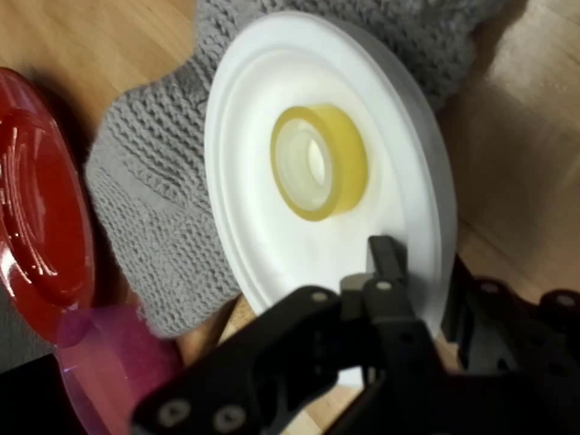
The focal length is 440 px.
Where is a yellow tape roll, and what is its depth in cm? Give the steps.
Location: (319, 151)
Edge pixels: (309, 106), (328, 216)
Span in pixels = sqrt((328 - 309)**2 + (216 - 106)**2) = 112 px
Physical span ~ 4.2 cm
Distance = focal length * physical span / span in pixels = 440 * 4.2 / 112 = 16.5 cm
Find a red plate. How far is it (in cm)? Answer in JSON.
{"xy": [26, 180], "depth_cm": 44.4}
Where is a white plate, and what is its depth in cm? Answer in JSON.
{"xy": [302, 61], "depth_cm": 15.6}
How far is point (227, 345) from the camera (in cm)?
9.8
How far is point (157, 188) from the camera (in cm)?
26.0
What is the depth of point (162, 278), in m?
0.298
